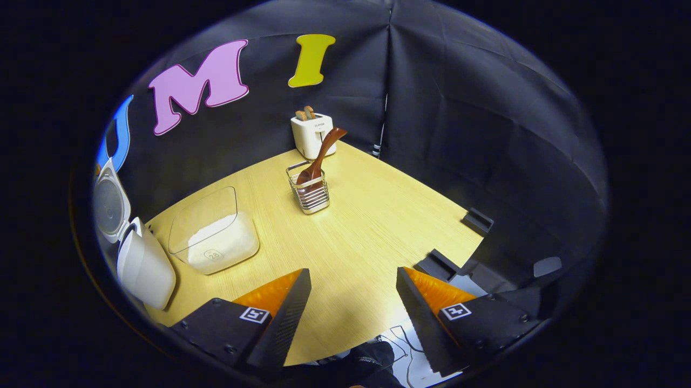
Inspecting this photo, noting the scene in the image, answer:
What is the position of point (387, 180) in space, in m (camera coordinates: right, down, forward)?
(0.116, -0.058, 0.477)

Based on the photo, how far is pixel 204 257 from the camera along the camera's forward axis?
0.214m

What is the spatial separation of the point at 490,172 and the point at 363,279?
61.4 centimetres

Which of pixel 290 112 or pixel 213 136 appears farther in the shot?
pixel 290 112

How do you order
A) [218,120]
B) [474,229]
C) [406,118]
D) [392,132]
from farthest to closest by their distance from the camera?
[392,132] → [406,118] → [218,120] → [474,229]

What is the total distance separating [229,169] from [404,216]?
67.0 centimetres

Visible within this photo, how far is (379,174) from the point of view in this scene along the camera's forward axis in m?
0.509

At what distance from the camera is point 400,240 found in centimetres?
31.0

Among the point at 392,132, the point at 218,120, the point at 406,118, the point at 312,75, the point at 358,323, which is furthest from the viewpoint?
the point at 392,132

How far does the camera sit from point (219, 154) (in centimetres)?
51.3

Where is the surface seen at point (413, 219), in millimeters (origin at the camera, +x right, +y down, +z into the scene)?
(141, 50, 348)

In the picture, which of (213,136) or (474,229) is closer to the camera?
(474,229)

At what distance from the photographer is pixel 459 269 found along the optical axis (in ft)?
0.716

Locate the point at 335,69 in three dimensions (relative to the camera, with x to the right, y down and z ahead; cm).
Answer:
(-4.6, -61.1, 52.8)

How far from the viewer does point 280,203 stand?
0.440m

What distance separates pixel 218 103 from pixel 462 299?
69.5 cm

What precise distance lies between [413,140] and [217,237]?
77.7 cm

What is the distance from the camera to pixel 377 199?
0.414m

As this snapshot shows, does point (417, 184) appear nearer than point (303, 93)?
Yes

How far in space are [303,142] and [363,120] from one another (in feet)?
1.126

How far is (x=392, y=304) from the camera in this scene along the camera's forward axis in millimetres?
210

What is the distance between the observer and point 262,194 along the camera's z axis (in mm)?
482

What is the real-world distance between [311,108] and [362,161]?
0.315m
